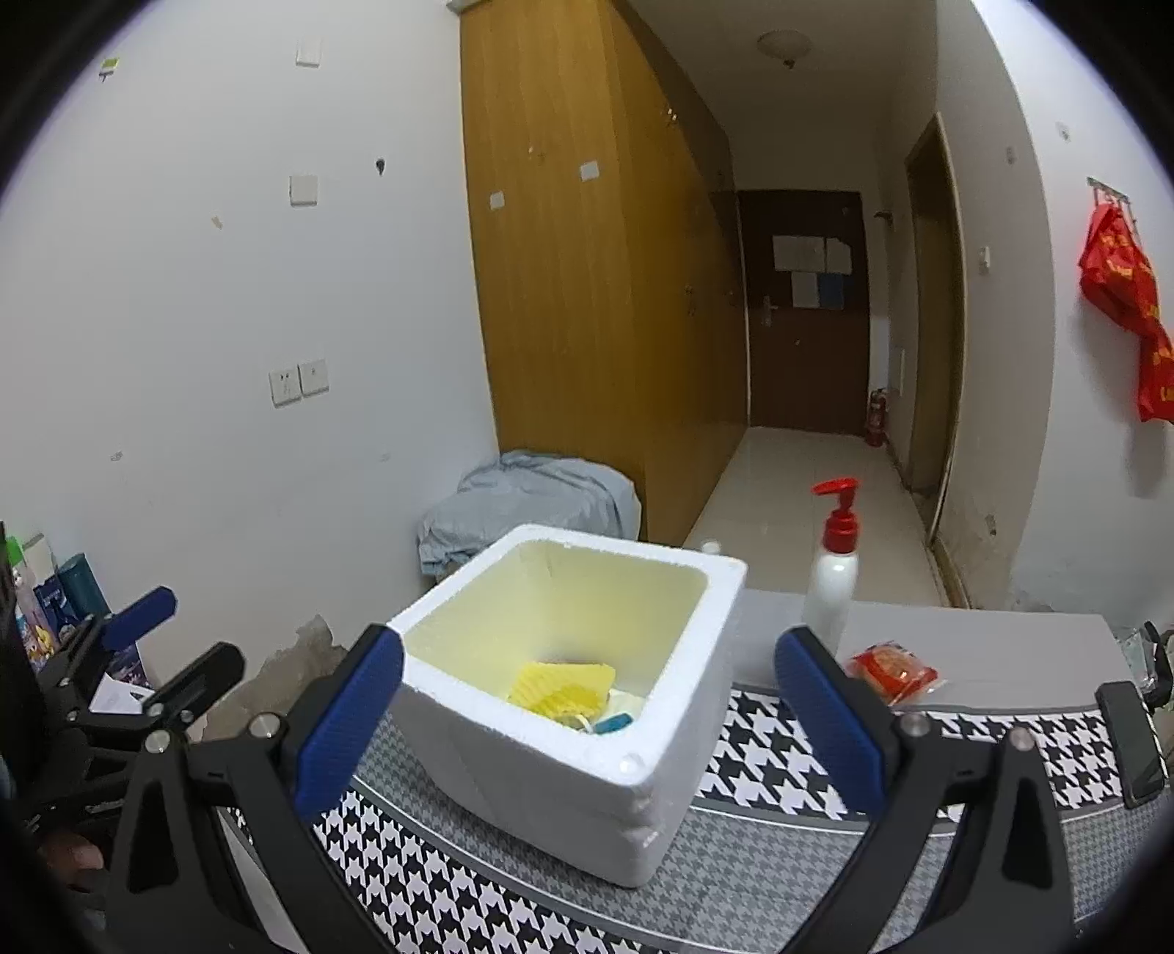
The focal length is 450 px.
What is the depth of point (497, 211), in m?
1.319
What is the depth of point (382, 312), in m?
1.150
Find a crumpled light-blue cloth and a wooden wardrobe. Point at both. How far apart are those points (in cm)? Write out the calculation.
Crumpled light-blue cloth: at (529, 500), depth ≈ 140.1 cm
Wooden wardrobe: at (580, 294), depth ≈ 133.1 cm
Difference across the image ≈ 67.3 cm
Depth difference = 140.1 − 133.1 = 7.0 cm
Total distance = √(difference across the image² + depth difference²) = √(67.3² + 7.0²) = 67.7 cm
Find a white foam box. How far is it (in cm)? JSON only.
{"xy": [558, 764], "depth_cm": 16.2}
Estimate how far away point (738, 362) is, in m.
3.095
